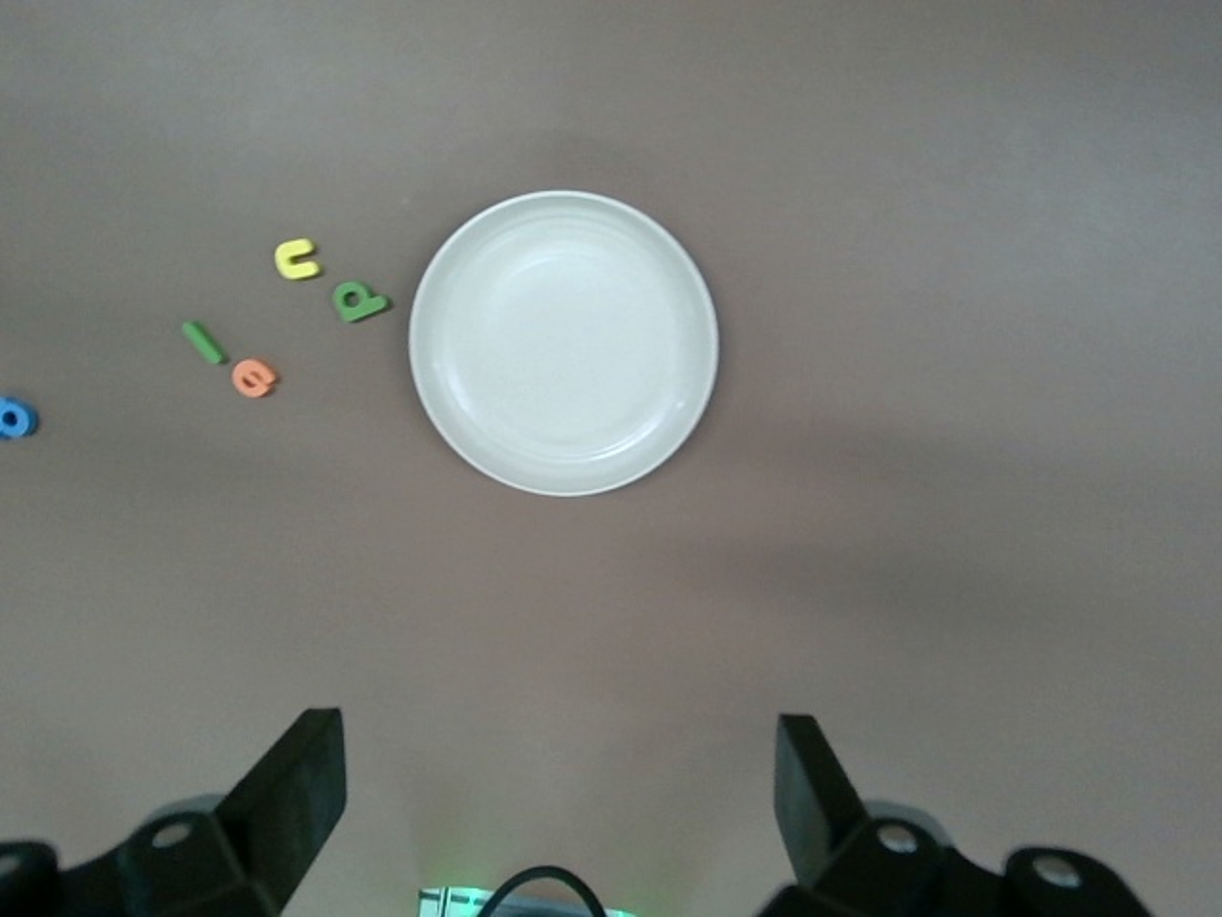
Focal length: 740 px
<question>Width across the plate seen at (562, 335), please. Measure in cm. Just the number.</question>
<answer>20.0</answer>
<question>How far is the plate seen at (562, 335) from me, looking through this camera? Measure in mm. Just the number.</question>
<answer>495</answer>
